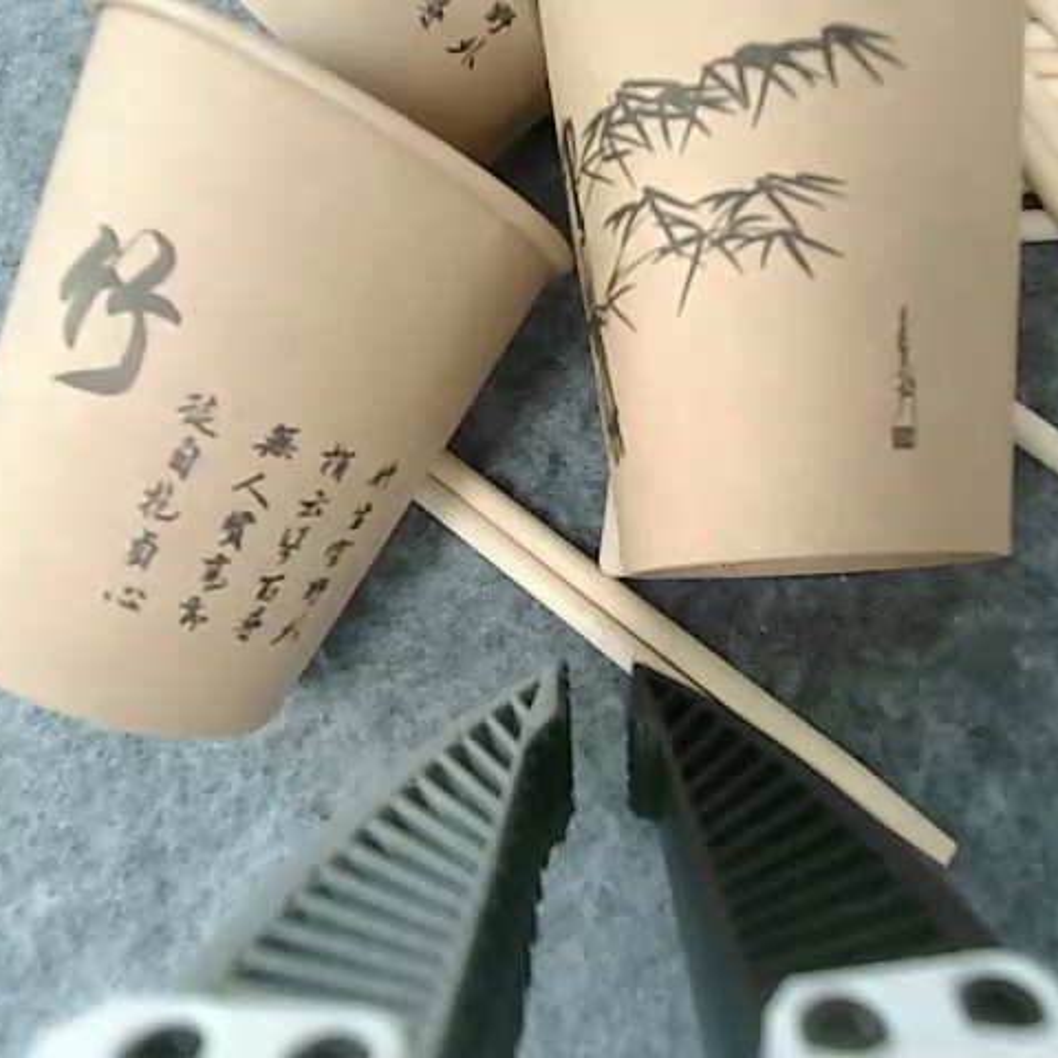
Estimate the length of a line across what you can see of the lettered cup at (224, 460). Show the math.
True size ≈ 8.8 cm
Edge pixels: (135, 730), (350, 86)
Size in the image = √((350 - 135)² + (730 - 86)²) = 679 px
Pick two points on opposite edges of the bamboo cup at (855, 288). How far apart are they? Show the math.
True size ≈ 5.7 cm
Edge pixels: (583, 288), (1017, 288)
Size in the image = 1017 - 583 = 434 px
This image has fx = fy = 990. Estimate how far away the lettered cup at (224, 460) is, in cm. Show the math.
Distance = focal length · true size / size in the image = 990 · 8.8 / 679 = 12.8 cm
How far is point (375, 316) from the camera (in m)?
0.129
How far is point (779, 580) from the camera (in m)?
0.167
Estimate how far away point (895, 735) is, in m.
0.156
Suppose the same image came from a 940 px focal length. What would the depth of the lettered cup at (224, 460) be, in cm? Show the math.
Distance = focal length · true size / size in the image = 940 · 8.8 / 679 = 12.2 cm
